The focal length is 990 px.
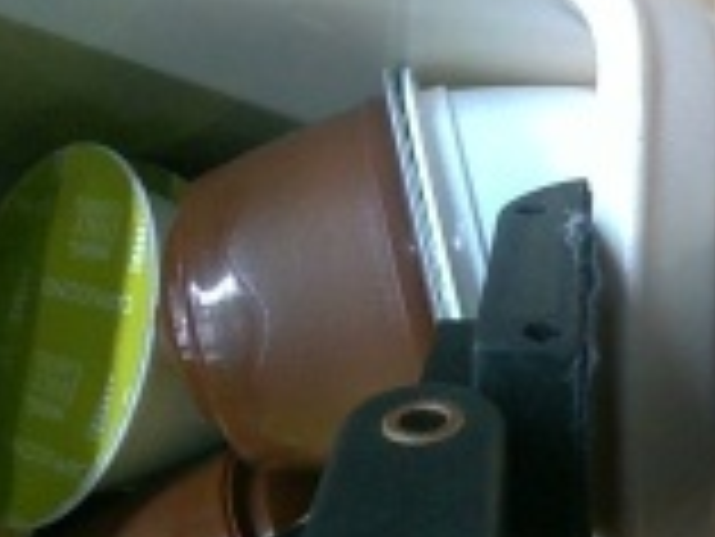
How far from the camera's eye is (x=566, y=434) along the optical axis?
0.073 metres

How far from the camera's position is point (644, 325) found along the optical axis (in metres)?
0.083

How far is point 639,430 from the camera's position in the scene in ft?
0.274

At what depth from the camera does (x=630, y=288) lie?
0.083 meters
